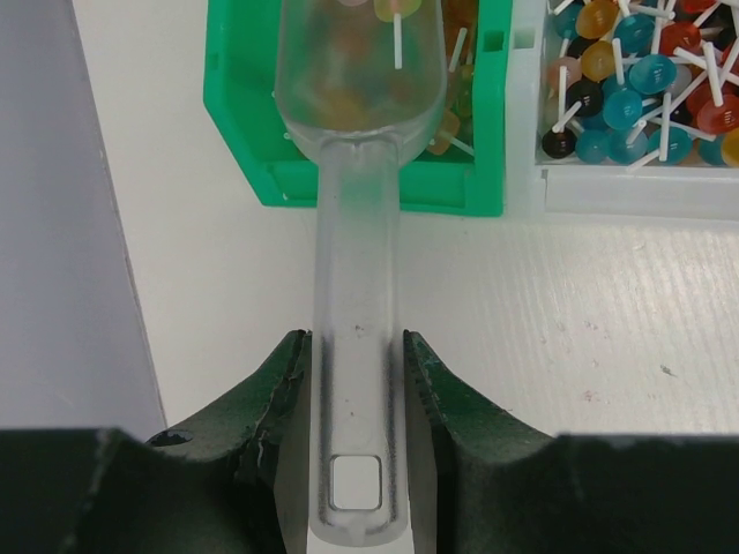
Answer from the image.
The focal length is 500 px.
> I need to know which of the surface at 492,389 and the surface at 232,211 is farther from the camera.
The surface at 232,211, it's more distant.
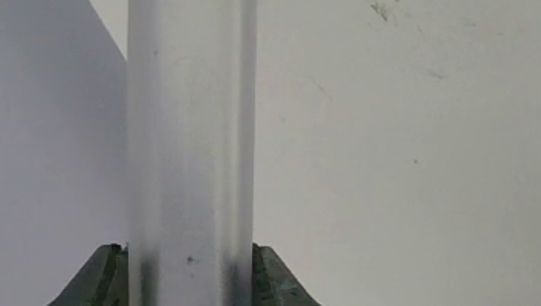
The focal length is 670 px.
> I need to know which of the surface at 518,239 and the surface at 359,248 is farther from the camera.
The surface at 359,248, it's more distant.
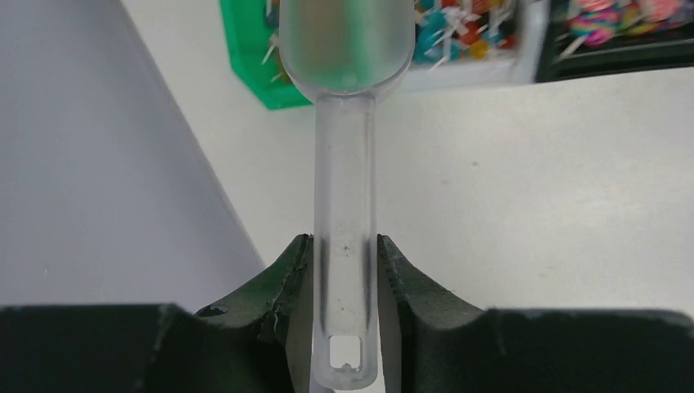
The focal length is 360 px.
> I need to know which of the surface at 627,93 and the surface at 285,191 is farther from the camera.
The surface at 285,191, it's more distant.
